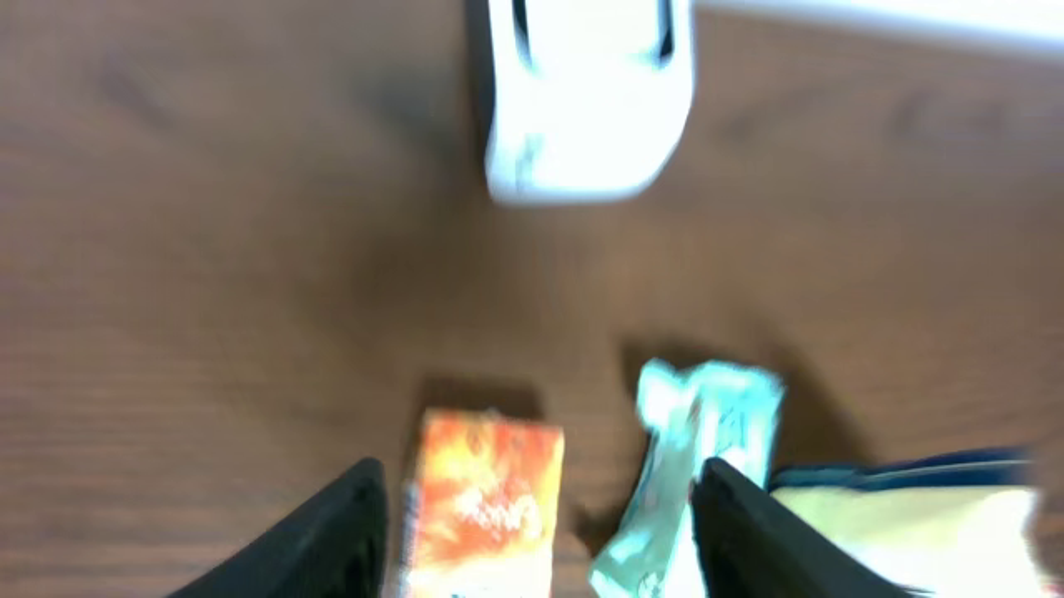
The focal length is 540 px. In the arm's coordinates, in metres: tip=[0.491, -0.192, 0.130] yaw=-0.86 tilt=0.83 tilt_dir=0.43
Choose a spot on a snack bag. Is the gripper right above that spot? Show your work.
Snack bag: pixel (486, 487)
Spot straight below the gripper: (446, 486)
Gap right in the image ≈ 0.014 m
Gap up in the image ≈ 0.000 m
Image right, in the arm's axes = (cos(yaw), sin(yaw)) = (cos(-0.86), sin(-0.86)) = (0.652, -0.758)
Image up, in the arm's axes = (-sin(yaw), cos(yaw)) = (0.758, 0.652)
Move = gap right · image right + gap up · image up = 0.014 · (0.652, -0.758) + 0.000 · (0.758, 0.652) = (0.009, -0.011) m
Goal = tip + move = (0.491, -0.192) + (0.009, -0.011) = (0.500, -0.203) m
Distance to move = √(0.009² + (-0.011)²) = 0.014 m
Lined up (within 0.02 m)? 0.014 < 0.02, so yes
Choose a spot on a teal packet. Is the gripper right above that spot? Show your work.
Teal packet: pixel (707, 407)
Spot straight below the gripper: (446, 486)
Gap right in the image ≈ 0.102 m
Gap up in the image ≈ 0.031 m
Image right, in the arm's axes = (cos(yaw), sin(yaw)) = (cos(-0.86), sin(-0.86)) = (0.652, -0.758)
Image up, in the arm's axes = (-sin(yaw), cos(yaw)) = (0.758, 0.652)
Move = gap right · image right + gap up · image up = 0.102 · (0.652, -0.758) + 0.031 · (0.758, 0.652) = (0.090, -0.057) m
Goal = tip + move = (0.491, -0.192) + (0.090, -0.057) = (0.581, -0.249) m
Distance to move = √(0.090² + (-0.057)²) = 0.107 m
Lined up (within 0.02 m)? 0.107 ≥ 0.02, so no
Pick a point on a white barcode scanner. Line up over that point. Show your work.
White barcode scanner: pixel (582, 63)
Spot straight below the gripper: (446, 486)
Gap right in the image ≈ 0.037 m
Gap up in the image ≈ 0.157 m
Image right, in the arm's axes = (cos(yaw), sin(yaw)) = (cos(-0.86), sin(-0.86)) = (0.652, -0.758)
Image up, in the arm's axes = (-sin(yaw), cos(yaw)) = (0.758, 0.652)
Move = gap right · image right + gap up · image up = 0.037 · (0.652, -0.758) + 0.157 · (0.758, 0.652) = (0.143, 0.074) m
Goal = tip + move = (0.491, -0.192) + (0.143, 0.074) = (0.634, -0.118) m
Distance to move = √(0.143² + 0.074²) = 0.161 m
Already lined up (within 0.02 m)? 0.161 ≥ 0.02, so no
